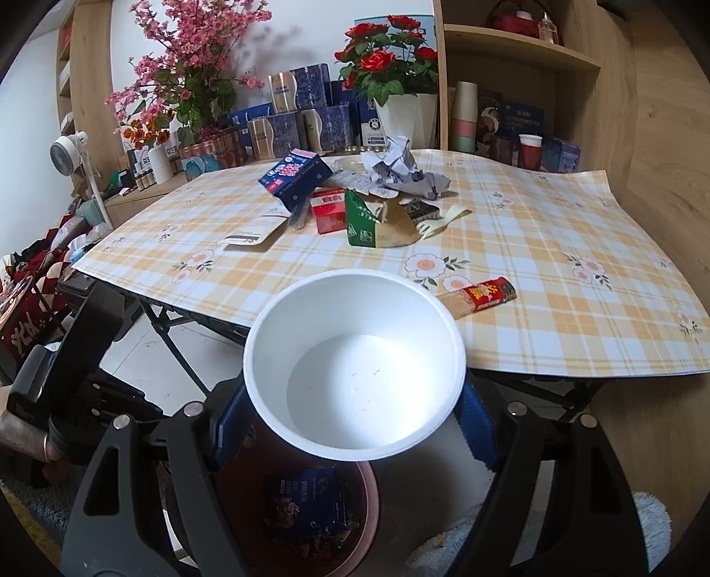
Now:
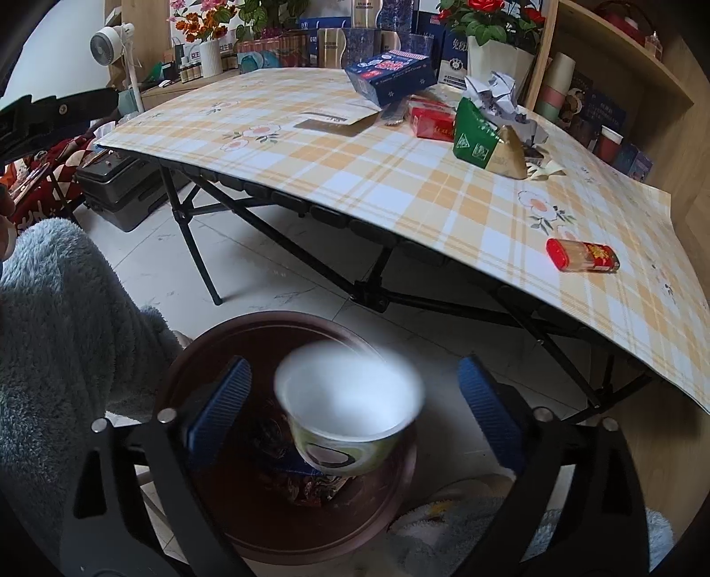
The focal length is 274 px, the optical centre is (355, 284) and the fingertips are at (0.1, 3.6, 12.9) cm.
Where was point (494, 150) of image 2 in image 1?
[375, 231]
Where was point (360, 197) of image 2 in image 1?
[267, 312]
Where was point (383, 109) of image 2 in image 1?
[291, 214]
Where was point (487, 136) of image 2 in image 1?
[366, 221]
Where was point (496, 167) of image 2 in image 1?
[384, 243]
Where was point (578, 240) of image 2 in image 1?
[465, 286]
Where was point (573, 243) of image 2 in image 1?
[456, 293]
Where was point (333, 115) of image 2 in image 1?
[249, 235]
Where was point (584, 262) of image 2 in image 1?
[467, 307]
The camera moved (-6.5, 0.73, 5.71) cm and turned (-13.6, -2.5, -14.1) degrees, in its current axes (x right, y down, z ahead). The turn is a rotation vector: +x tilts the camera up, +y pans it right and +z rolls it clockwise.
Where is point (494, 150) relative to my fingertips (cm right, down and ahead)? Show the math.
Match in image 1: (375, 231)
Lens distortion: too large to triangulate
Depth ~ 18.7 cm
Right of the camera ~ 11.5 cm
Down from the camera ~ -11.2 cm
Offset = (right, down, depth) - fingertips = (11.5, -11.2, 18.7) - (0.1, 3.6, 12.9) = (11.4, -14.8, 5.8) cm
Would the fingertips close on that exact spot? no
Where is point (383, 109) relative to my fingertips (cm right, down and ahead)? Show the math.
Match in image 1: (291, 214)
Lens distortion: too large to triangulate
Depth ~ 25.5 cm
Right of the camera ~ 3.1 cm
Down from the camera ~ -19.2 cm
Offset = (right, down, depth) - fingertips = (3.1, -19.2, 25.5) - (0.1, 3.6, 12.9) = (3.0, -22.8, 12.6) cm
Would the fingertips close on that exact spot? no
